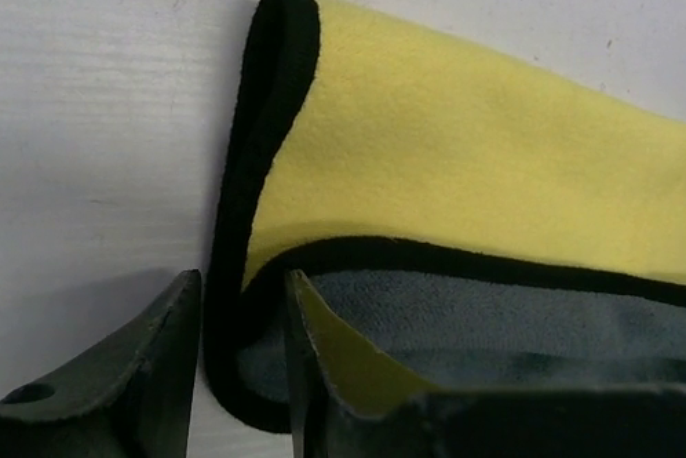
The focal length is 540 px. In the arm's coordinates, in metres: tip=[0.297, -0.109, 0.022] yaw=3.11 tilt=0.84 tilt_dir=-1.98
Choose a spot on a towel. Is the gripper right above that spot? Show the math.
Towel: pixel (394, 146)
Going straight down, the gripper lands at: (230, 269)
Offset right in the picture ≈ 0.054 m
Offset up in the picture ≈ 0.036 m
Picture right, in the arm's axes = (cos(yaw), sin(yaw)) = (cos(3.11), sin(3.11)) = (-1.000, 0.032)
Picture up, in the arm's axes = (-sin(yaw), cos(yaw)) = (-0.032, -1.000)
Move = offset right × picture right + offset up × picture up = 0.054 × (-1.000, 0.032) + 0.036 × (-0.032, -1.000) = (-0.055, -0.034) m
Goal = tip + move = (0.297, -0.109) + (-0.055, -0.034) = (0.242, -0.143) m
Length of the move = √((-0.055)² + (-0.034)²) = 0.065 m
Lined up (within 0.02 m)? 0.065 ≥ 0.02, so no
